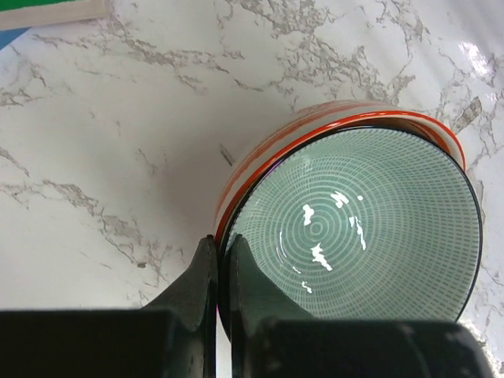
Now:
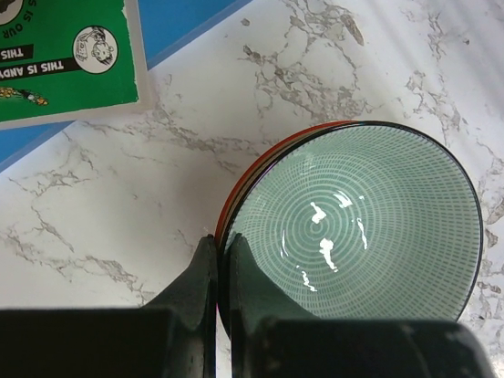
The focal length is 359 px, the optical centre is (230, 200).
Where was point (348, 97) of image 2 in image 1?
[310, 5]
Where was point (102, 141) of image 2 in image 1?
[54, 56]
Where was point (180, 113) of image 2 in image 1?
[136, 24]
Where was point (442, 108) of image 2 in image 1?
[405, 17]
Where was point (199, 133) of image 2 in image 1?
[157, 46]
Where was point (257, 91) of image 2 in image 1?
[216, 0]
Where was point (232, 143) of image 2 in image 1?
[192, 56]
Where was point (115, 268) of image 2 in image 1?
[74, 193]
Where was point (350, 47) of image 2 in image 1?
out of view
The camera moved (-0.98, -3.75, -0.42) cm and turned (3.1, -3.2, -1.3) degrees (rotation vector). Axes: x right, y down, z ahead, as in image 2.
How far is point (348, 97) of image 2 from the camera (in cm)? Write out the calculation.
Same point in image 1: (310, 5)
Lens distortion: small
Without the rotation = (310, 5) rotated by (-3.1, 3.2, 1.3) degrees = (333, 29)
Disparity in y = 29 - 97 = -68 px
Pixels from centre = 29 - 200 = -171 px
Depth = (focal length × move down - pixels from centre × move ahead) / disparity = (359 × (-3.75) - (-171) × (-0.42)) / (-68) = (-1346.25 - 71.82) / (-68) = -1418.07 / (-68) = 20.9 cm
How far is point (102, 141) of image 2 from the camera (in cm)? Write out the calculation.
Same point in image 1: (54, 56)
Lens distortion: small
Without the rotation = (54, 56) rotated by (-3.1, 3.2, 1.3) degrees = (84, 78)
Disparity in y = 78 - 141 = -63 px
Pixels from centre = 78 - 200 = -122 px
Depth = (focal length × move down - pixels from centre × move ahead) / disparity = (359 × (-3.75) - (-122) × (-0.42)) / (-63) = (-1346.25 - 51.24) / (-63) = -1397.49 / (-63) = 22.2 cm
